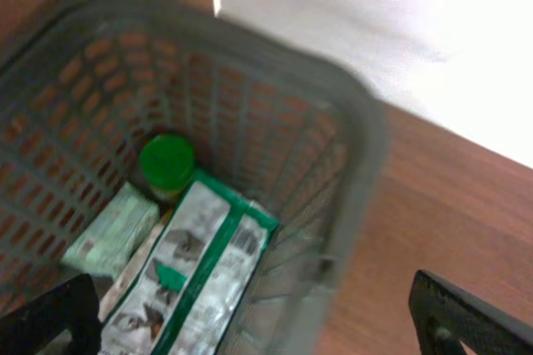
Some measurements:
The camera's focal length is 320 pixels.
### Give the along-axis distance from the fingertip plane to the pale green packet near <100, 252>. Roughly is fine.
24 cm or so.

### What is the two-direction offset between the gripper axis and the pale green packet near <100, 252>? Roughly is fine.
It's 19 cm to the left and 19 cm down.

